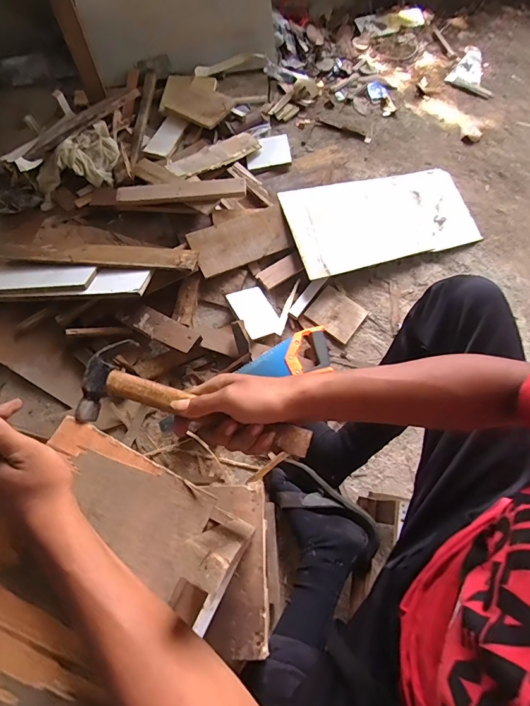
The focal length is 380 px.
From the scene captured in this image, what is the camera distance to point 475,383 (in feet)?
1.263

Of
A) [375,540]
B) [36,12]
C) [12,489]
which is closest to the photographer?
[12,489]

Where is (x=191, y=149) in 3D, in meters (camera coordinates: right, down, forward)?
(-0.227, -0.634, 1.161)

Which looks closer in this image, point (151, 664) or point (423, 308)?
point (151, 664)

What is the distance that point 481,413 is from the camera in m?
0.393

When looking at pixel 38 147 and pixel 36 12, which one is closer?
pixel 38 147

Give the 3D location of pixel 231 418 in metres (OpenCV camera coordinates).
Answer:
(-0.033, 0.064, 0.383)

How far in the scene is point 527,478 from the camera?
525 millimetres

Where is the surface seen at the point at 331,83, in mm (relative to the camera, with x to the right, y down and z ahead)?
(235, -961, 1316)

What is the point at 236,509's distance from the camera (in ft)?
1.995

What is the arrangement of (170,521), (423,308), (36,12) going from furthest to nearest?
(36,12)
(423,308)
(170,521)

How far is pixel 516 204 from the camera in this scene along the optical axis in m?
1.136

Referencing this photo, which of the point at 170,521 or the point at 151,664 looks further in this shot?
the point at 170,521

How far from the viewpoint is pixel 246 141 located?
44.98 inches

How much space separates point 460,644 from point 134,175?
1177 millimetres

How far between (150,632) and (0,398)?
0.814 m

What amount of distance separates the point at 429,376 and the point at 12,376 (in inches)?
36.72

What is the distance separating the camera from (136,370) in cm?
90.4

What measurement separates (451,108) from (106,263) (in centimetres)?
124.7

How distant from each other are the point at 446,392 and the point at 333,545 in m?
0.417

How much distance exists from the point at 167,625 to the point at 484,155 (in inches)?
56.22

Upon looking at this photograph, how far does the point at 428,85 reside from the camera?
4.225 feet

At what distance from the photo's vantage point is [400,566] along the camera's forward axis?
0.513 meters
